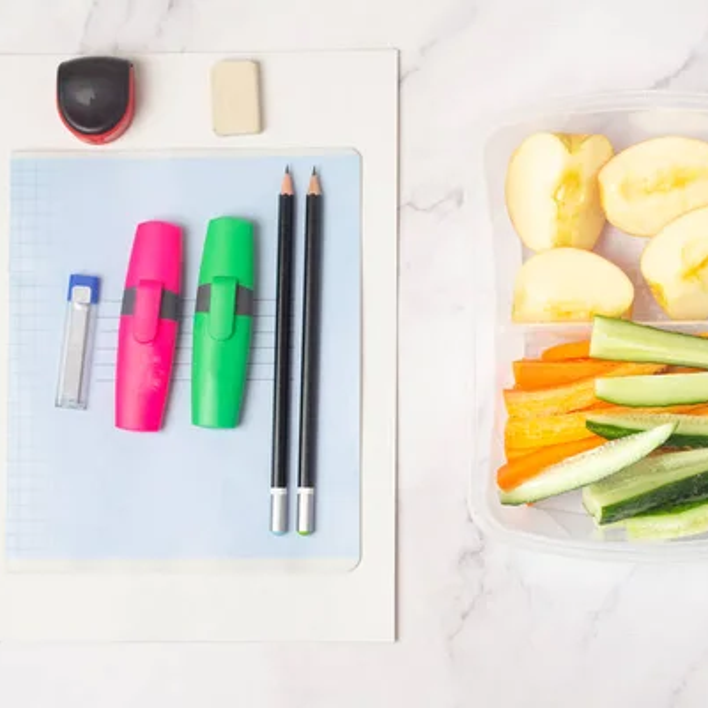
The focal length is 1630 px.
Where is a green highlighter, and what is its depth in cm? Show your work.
Position in the image: (223, 323)
Edge pixels: (213, 427), (230, 216)
Span in the image = √((230 − 213)² + (427 − 216)²) = 212 px
Actual span ≈ 10.6 cm
Depth = focal length × actual span / span in the image = 1630 × 10.6 / 212 = 81.5 cm
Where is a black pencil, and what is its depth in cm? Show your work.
Position in the image: (284, 349)
Edge pixels: (277, 530), (287, 172)
Span in the image = √((287 − 277)² + (530 − 172)²) = 358 px
Actual span ≈ 18.1 cm
Depth = focal length × actual span / span in the image = 1630 × 18.1 / 358 = 82.4 cm
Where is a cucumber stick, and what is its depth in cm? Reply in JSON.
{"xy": [682, 480], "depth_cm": 76.7}
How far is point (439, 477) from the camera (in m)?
0.831
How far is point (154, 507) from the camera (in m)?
0.833
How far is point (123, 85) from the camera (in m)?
0.820
